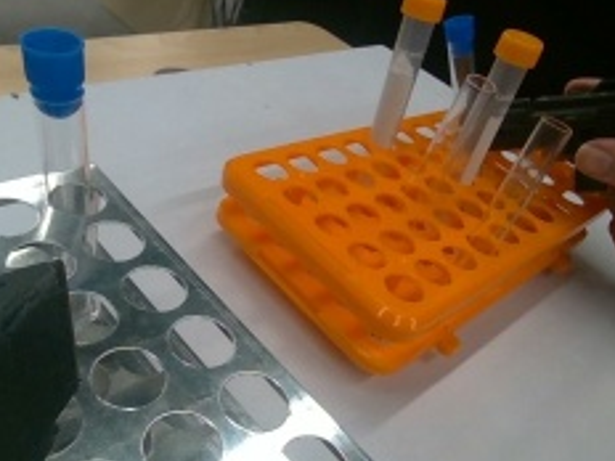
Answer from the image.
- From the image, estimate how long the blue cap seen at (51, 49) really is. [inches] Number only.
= 0.9
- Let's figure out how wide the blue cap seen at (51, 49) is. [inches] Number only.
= 0.6
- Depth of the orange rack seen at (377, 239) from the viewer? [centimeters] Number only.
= 26.7
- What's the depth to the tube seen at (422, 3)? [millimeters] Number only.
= 289
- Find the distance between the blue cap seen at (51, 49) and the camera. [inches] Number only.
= 6.2
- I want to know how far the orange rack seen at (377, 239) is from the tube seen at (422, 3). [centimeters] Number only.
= 12.5
